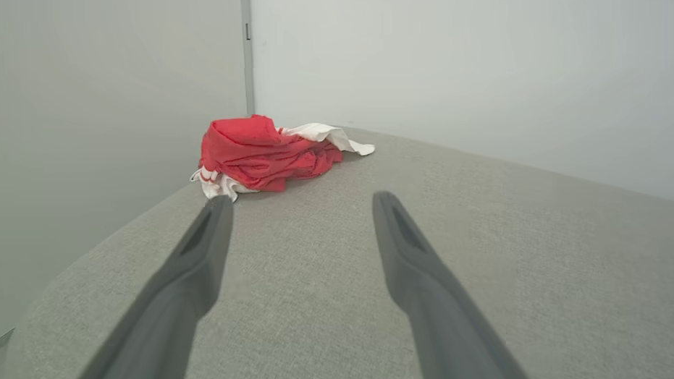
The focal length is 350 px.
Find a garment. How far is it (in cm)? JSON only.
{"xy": [258, 154], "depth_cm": 35.6}
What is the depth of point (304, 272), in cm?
29.0
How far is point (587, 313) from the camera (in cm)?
25.6
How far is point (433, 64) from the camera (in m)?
0.678
